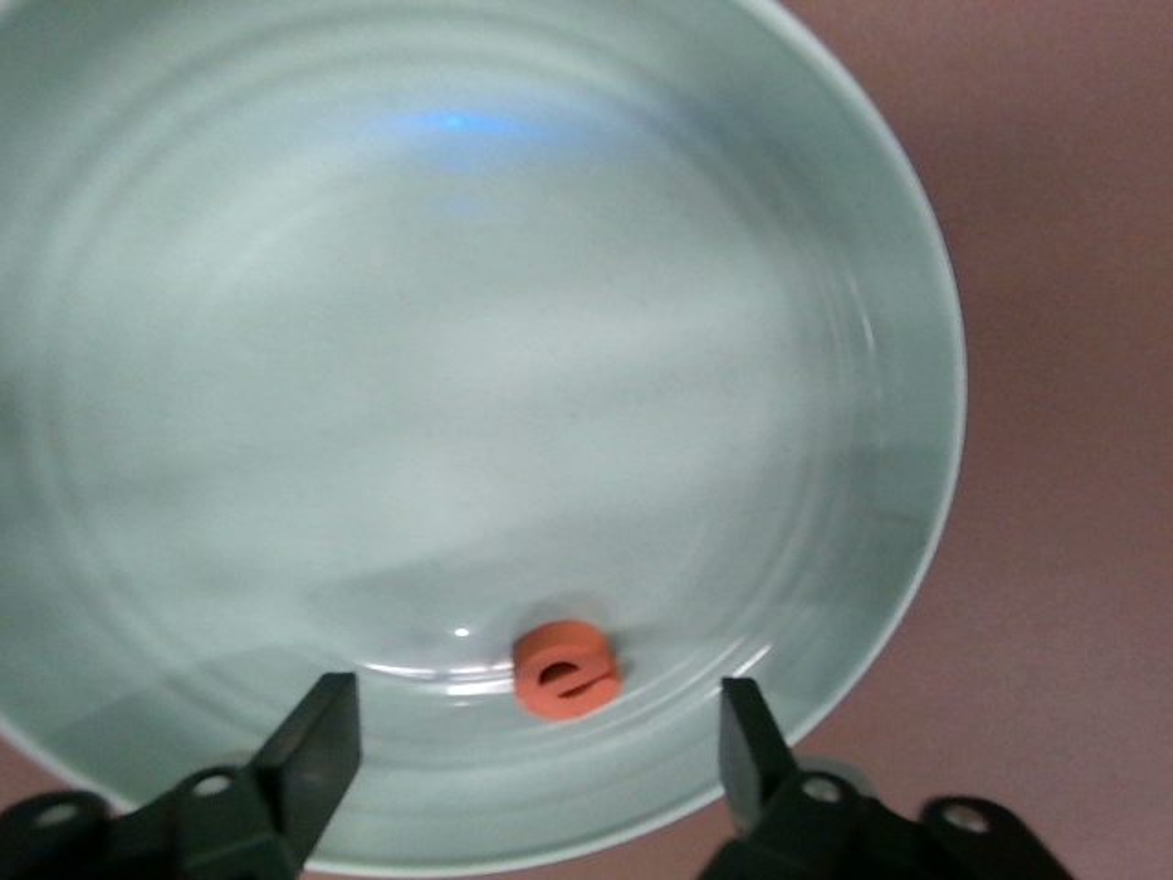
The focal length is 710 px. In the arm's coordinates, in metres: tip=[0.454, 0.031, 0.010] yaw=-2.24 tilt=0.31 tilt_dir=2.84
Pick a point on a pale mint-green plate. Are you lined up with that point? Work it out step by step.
Pale mint-green plate: at (880, 330)
Spot straight below the gripper: (542, 677)
Offset right in the image ≈ 0.066 m
Offset up in the image ≈ 0.086 m
Image right, in the arm's axes = (cos(yaw), sin(yaw)) = (cos(-2.24), sin(-2.24)) = (-0.620, -0.784)
Image up, in the arm's axes = (-sin(yaw), cos(yaw)) = (0.784, -0.620)
Move = offset right · image right + offset up · image up = 0.066 · (-0.620, -0.784) + 0.086 · (0.784, -0.620) = (0.027, -0.105) m
Goal = tip + move = (0.454, 0.031) + (0.027, -0.105) = (0.481, -0.074) m
Distance to move = √(0.027² + (-0.105)²) = 0.108 m
Lined up (within 0.02 m)? 0.108 ≥ 0.02, so no
